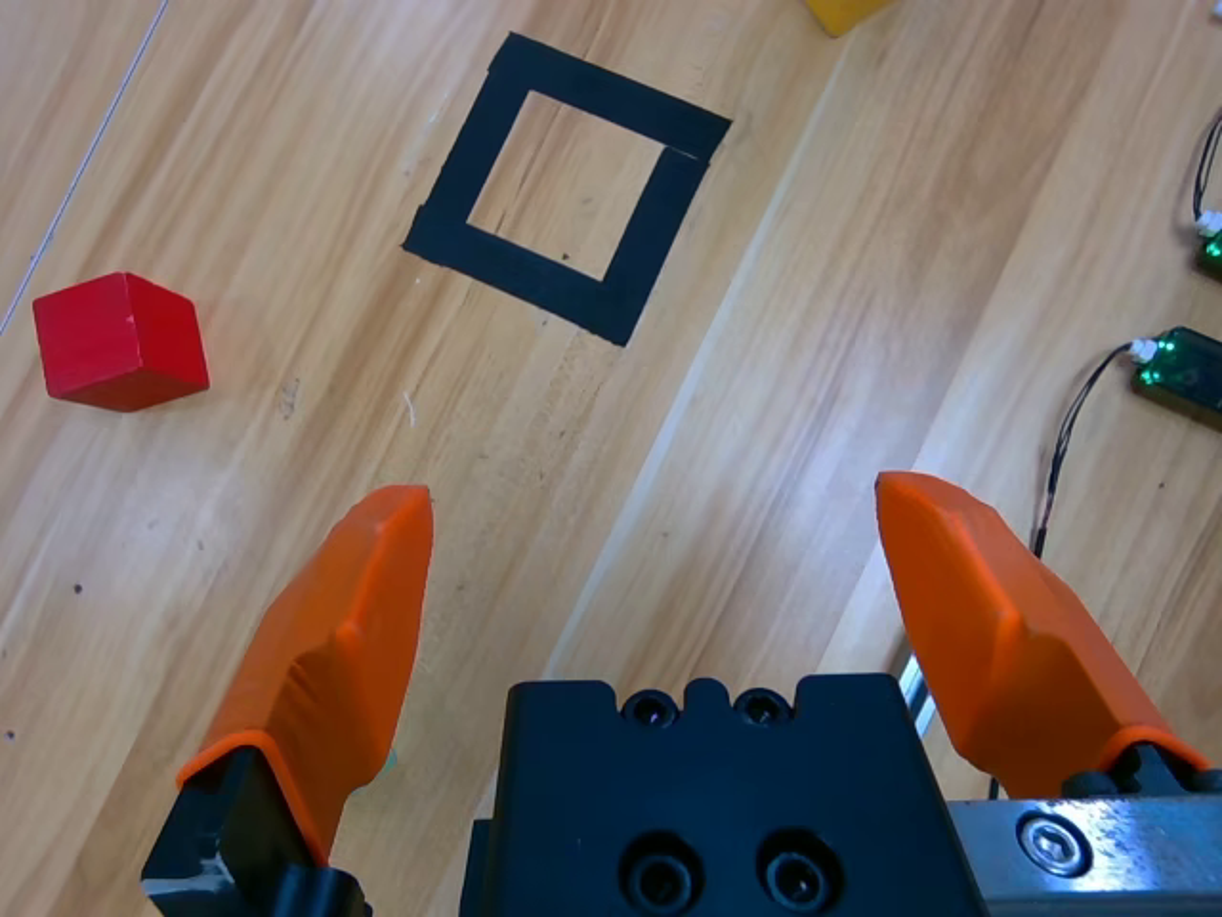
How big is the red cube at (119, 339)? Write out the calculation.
True size ≈ 5.6 cm
Endpoints: (107, 277), (133, 410)
Size in pixels = √((133 − 107)² + (410 − 277)²) = 136 px
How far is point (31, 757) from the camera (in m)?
0.311
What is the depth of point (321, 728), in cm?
9.7
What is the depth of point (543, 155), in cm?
30.7
